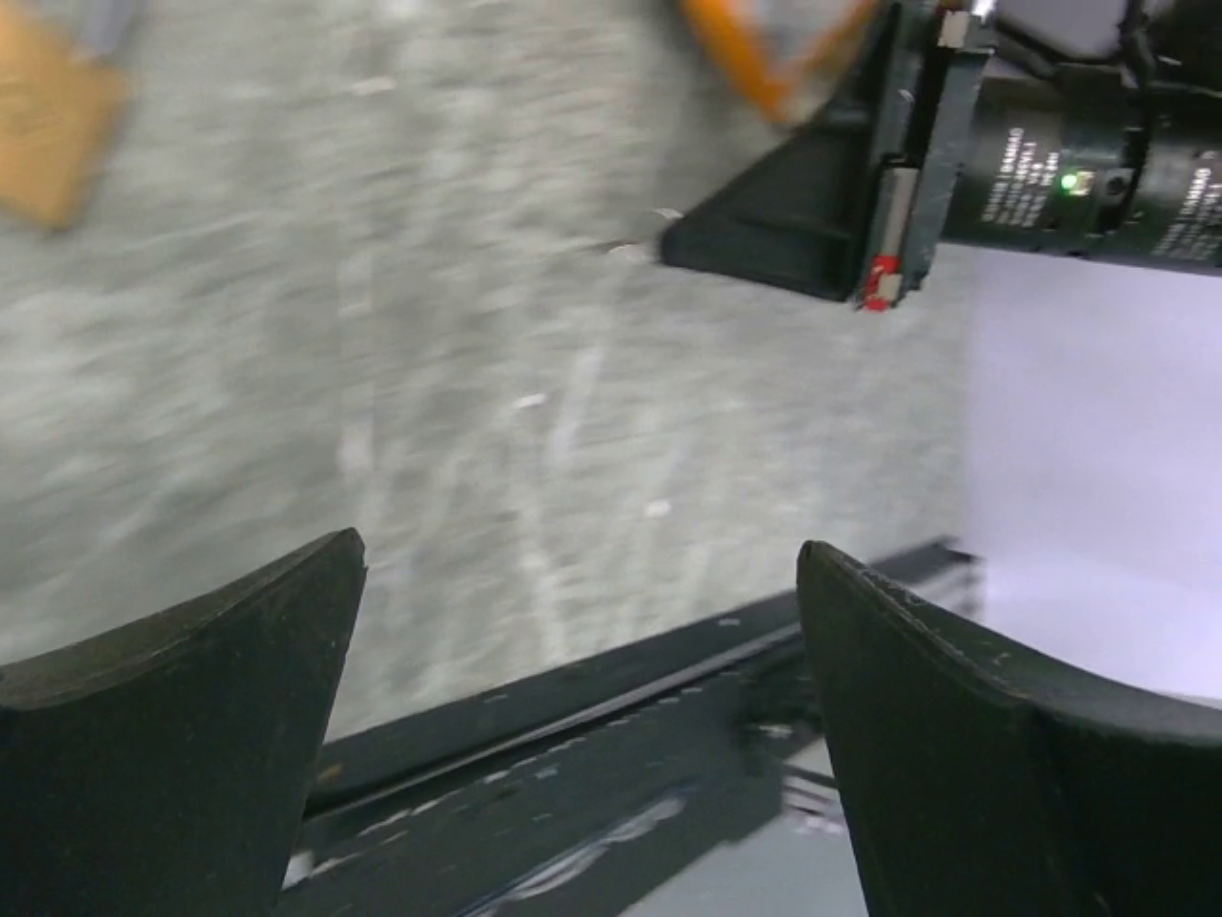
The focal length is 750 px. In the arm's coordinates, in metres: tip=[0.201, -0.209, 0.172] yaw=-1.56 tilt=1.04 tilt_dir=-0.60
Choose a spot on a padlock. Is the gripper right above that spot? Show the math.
Padlock: pixel (62, 90)
Where the gripper would land: (271, 475)
Error right in the image ≈ -0.059 m
Error up in the image ≈ 0.113 m
Image right, in the arm's axes = (cos(yaw), sin(yaw)) = (cos(-1.56), sin(-1.56)) = (0.011, -1.000)
Image up, in the arm's axes = (-sin(yaw), cos(yaw)) = (1.000, 0.011)
Move = error right * image right + error up * image up = -0.059 * (0.011, -1.000) + 0.113 * (1.000, 0.011) = (0.112, 0.060) m
New position = tip + move = (0.201, -0.209) + (0.112, 0.060) = (0.313, -0.149) m
Distance to move = sqrt(0.112^2 + 0.060^2) = 0.127 m
Lined up (within 0.02 m)? 0.127 >= 0.02, so no
